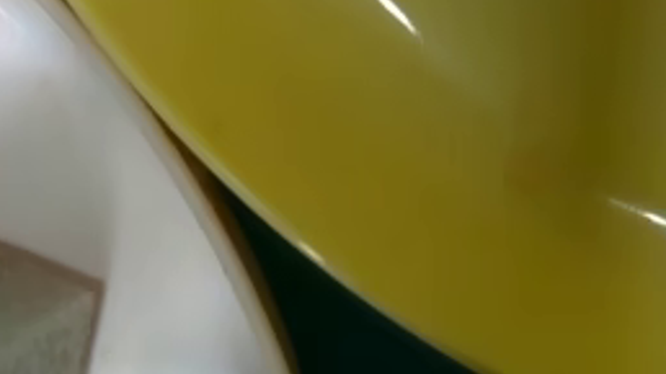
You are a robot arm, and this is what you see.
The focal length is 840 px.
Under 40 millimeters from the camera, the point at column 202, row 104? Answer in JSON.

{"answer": false}

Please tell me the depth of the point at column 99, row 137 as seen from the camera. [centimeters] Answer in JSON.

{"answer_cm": 9.8}

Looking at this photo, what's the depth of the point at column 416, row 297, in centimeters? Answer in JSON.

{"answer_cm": 8.3}

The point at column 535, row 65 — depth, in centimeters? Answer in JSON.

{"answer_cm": 8.6}

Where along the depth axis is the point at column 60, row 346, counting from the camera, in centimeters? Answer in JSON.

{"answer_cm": 10.1}

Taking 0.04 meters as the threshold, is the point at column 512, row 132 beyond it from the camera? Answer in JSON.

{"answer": true}

